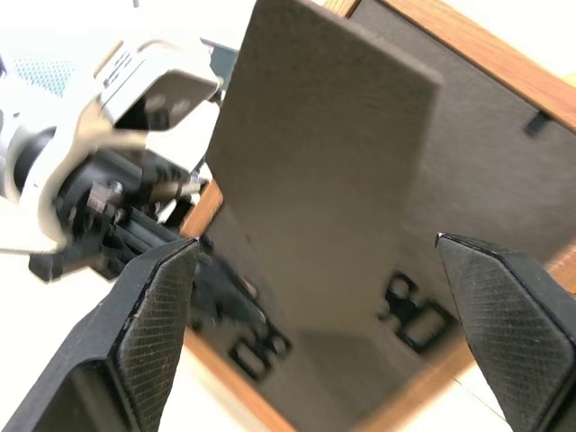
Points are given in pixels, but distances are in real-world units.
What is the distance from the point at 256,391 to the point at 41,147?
19.5 cm

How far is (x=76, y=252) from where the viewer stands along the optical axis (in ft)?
0.53

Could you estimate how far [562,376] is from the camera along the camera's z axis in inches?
2.22

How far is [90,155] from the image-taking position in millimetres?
153

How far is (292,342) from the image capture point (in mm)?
216

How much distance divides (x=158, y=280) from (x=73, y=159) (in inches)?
4.18

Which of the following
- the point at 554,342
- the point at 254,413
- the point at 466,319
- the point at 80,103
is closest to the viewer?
the point at 554,342

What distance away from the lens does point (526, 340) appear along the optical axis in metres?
0.07

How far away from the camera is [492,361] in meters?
0.08

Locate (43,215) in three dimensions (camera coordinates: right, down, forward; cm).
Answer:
(-10.6, 0.0, 15.4)

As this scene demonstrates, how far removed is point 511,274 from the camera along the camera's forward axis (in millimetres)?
71

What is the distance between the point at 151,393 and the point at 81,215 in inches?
4.47

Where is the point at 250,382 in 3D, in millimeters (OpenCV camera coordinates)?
(-23, 115, 242)

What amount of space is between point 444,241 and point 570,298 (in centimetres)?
3.7

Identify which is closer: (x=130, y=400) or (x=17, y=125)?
(x=130, y=400)

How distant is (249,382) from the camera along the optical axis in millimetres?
242

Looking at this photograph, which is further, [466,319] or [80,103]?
[80,103]

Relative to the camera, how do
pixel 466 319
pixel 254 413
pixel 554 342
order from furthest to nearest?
pixel 254 413 → pixel 466 319 → pixel 554 342

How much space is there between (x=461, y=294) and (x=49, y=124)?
0.586 feet

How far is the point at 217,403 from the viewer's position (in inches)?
9.43

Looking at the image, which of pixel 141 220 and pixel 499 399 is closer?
pixel 499 399

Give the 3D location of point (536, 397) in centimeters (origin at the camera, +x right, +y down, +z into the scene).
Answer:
(4.5, 3.2, 6.2)

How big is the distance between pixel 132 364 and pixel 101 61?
12.2 cm
